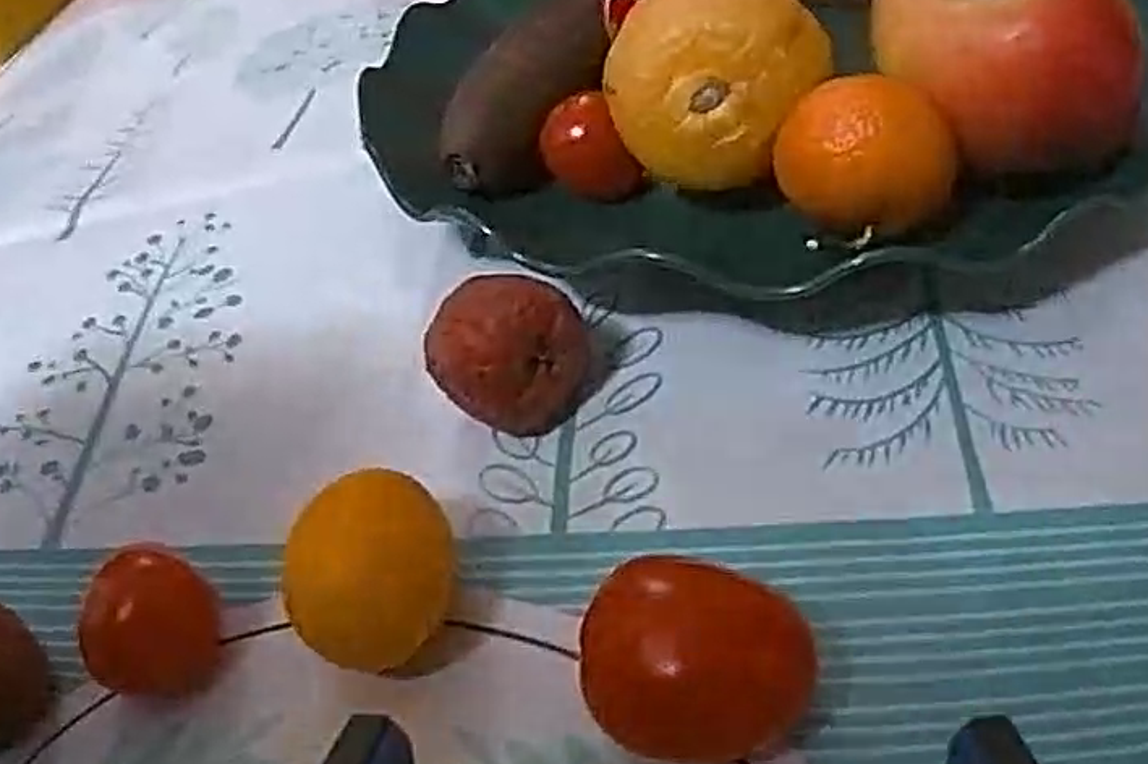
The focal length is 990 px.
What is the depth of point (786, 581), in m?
0.177
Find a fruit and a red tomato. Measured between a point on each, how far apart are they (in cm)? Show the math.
Fruit: at (697, 661), depth ≈ 14.2 cm
Red tomato: at (149, 611), depth ≈ 16.3 cm
Difference across the image ≈ 10.0 cm
Depth difference = 16.3 - 14.2 = 2.1 cm
Straight-line distance = sqrt(difference across the image^2 + depth difference^2) = sqrt(10.0^2 + 2.1^2) = 10.2 cm
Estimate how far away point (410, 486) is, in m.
0.171
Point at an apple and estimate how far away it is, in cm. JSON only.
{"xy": [1012, 26], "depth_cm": 19.7}
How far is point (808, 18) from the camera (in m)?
0.212
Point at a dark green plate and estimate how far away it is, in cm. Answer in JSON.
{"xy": [742, 245], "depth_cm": 22.0}
